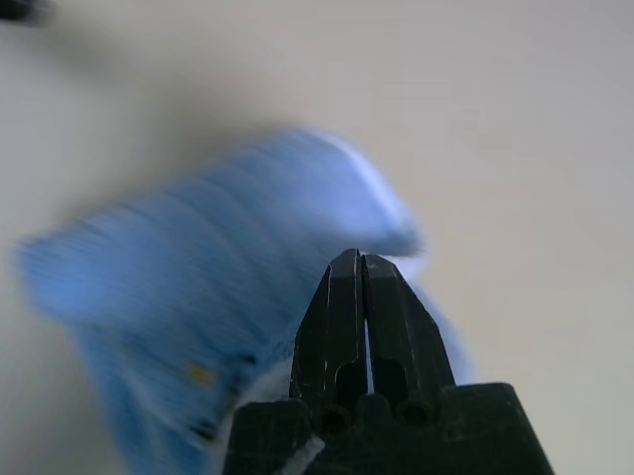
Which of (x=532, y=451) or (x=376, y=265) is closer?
(x=532, y=451)

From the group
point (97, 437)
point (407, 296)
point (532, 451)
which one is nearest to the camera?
point (532, 451)

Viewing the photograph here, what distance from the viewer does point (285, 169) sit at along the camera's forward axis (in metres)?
0.172

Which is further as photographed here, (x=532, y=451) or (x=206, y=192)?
(x=206, y=192)

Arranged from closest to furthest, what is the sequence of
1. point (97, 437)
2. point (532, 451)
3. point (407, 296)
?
point (532, 451), point (407, 296), point (97, 437)

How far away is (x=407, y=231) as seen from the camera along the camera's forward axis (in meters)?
0.186

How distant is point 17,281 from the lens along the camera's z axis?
0.498 ft

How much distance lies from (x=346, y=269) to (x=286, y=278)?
5.3cm

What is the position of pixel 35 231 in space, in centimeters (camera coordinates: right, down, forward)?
(-11.5, -0.2, 15.9)

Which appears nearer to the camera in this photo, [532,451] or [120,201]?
[532,451]

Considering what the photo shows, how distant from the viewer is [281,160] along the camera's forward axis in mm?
173

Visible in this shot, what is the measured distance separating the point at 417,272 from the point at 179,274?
0.122 metres

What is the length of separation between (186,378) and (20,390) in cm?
6.2

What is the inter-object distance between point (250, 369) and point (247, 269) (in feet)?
0.127

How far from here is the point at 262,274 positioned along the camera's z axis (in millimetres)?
160

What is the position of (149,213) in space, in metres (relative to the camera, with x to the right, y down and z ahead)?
(-0.066, -0.009, 0.155)

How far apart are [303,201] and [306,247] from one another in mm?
20

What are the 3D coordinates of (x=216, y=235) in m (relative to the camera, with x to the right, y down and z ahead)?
(-0.041, -0.001, 0.159)

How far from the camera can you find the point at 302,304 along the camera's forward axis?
16.1 centimetres

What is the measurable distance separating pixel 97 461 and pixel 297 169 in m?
0.136

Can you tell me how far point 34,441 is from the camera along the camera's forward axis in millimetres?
139

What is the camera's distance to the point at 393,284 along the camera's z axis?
0.341 ft

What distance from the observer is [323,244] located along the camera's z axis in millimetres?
170
